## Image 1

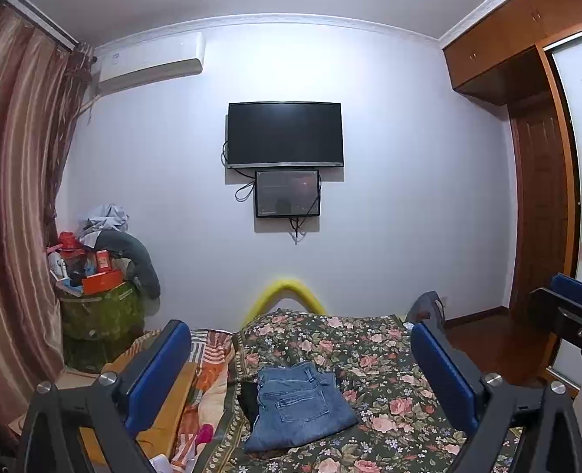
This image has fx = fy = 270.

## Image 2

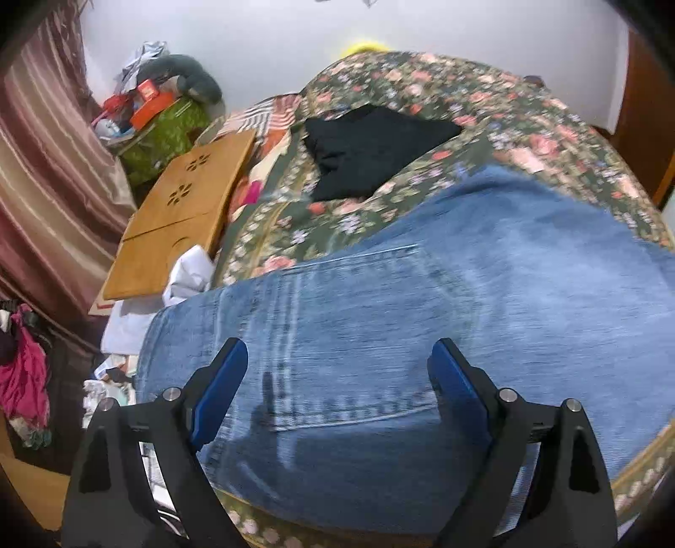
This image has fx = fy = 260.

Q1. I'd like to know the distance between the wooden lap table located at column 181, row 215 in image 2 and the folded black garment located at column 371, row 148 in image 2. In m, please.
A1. 0.4 metres

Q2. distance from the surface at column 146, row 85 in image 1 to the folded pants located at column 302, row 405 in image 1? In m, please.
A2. 2.1 metres

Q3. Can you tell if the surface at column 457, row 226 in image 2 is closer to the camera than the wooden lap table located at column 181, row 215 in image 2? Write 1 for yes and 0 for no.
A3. 1

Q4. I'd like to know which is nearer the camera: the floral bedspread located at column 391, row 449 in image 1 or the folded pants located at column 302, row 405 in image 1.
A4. the floral bedspread

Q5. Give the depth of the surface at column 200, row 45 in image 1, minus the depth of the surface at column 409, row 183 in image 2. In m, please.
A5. 1.2 metres

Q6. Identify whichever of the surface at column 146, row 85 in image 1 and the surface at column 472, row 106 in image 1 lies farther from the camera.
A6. the surface at column 472, row 106 in image 1

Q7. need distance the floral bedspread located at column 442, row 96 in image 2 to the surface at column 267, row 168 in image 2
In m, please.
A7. 0.4 metres

